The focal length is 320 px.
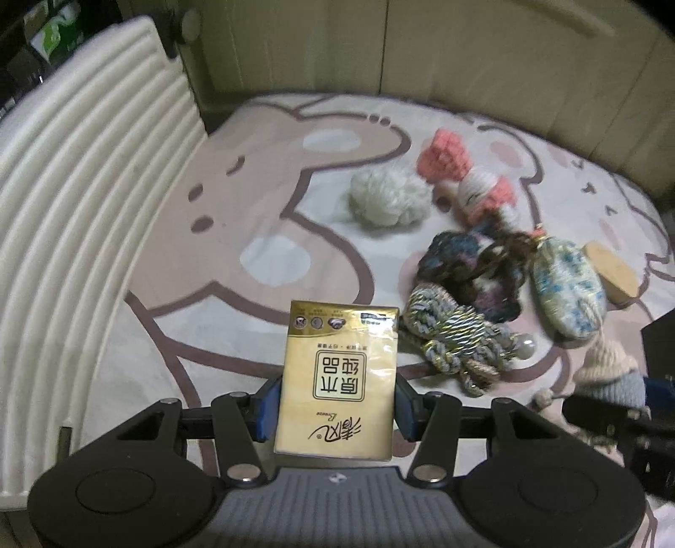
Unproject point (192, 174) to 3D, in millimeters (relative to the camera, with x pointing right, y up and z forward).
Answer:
(-163, 146, 299)

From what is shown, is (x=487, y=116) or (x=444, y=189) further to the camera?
(x=487, y=116)

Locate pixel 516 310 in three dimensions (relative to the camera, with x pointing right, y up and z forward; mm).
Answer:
(124, -2, 198)

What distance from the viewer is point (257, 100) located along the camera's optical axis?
1.154ft

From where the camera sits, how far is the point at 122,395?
0.213m

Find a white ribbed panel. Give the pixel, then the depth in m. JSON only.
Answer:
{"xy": [85, 219], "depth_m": 0.187}

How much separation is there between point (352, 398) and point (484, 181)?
21.9cm

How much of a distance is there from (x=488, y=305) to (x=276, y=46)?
38.5cm

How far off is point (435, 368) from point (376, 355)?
4.14 inches

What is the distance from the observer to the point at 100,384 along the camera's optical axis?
0.709 feet

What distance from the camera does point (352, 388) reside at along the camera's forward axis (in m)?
0.126

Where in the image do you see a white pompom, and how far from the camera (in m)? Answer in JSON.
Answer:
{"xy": [388, 200], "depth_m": 0.235}

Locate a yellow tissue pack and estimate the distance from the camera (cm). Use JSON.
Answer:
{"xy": [338, 375], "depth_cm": 12.7}

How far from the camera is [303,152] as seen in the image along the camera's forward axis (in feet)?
1.001

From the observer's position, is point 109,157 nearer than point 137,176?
Yes

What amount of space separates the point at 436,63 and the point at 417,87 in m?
0.046

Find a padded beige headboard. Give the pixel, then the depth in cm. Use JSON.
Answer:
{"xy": [464, 55], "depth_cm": 26.1}

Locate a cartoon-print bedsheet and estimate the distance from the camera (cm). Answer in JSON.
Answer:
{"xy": [236, 219], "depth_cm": 27.1}

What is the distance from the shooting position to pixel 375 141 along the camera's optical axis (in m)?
0.314

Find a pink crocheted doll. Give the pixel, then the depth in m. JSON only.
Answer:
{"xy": [468, 186], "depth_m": 0.244}

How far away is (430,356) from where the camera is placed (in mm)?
199

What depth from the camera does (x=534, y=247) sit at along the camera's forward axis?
20.9 cm
